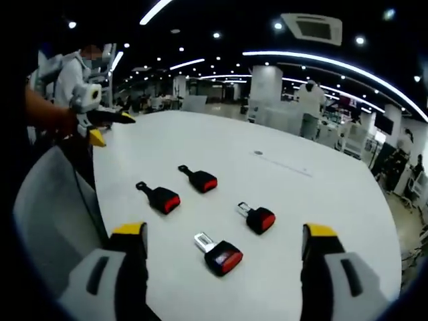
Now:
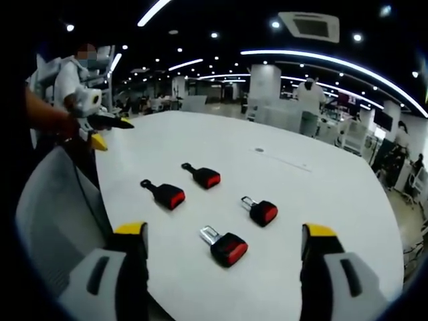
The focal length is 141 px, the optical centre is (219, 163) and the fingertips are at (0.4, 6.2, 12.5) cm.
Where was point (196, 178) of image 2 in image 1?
[193, 182]
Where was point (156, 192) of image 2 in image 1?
[151, 196]
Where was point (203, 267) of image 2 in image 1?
[197, 274]
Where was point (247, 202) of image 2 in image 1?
[244, 208]
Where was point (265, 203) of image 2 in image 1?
[263, 210]
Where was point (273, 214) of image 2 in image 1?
[271, 222]
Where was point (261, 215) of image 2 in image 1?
[258, 223]
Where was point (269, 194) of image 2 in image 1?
[267, 200]
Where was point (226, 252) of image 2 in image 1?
[221, 261]
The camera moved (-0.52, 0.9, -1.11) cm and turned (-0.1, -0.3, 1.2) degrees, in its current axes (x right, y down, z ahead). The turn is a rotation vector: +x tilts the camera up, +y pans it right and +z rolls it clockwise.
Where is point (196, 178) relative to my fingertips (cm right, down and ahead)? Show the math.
In image 1: (193, 182)
Lens distortion: small
With the camera's turn undone = (193, 182) rotated by (0.1, 0.3, -1.2) degrees = (194, 182)
Disparity in y = 182 - 178 = 4 px, too small to triangulate
Estimated depth ≈ 38.2 cm
Right of the camera = (x - centre x) · depth / focal length = (196 - 219) · 38.2 / 141 = -6.2 cm
Down from the camera = (y - centre y) · depth / focal length = (178 - 163) · 38.2 / 141 = 4.1 cm
Offset = (right, down, depth) - fingertips = (-6.2, 4.1, 38.2) - (0.4, 6.2, 12.5) = (-6.6, -2.1, 25.7) cm
Between the fingers? no
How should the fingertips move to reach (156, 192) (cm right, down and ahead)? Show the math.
In image 1: (151, 196)
Lens distortion: small
With the camera's turn undone = (151, 196) rotated by (0.1, 0.3, -1.2) degrees = (153, 197)
Disparity in y = 197 - 192 = 5 px, too small to triangulate
Estimated depth ≈ 30.2 cm
Right of the camera ≈ -14.6 cm
Down from the camera ≈ 6.8 cm
Offset = (right, down, depth) - fingertips = (-14.6, 6.8, 30.2) - (0.4, 6.2, 12.5) = (-15.0, 0.6, 17.7) cm
Between the fingers? no
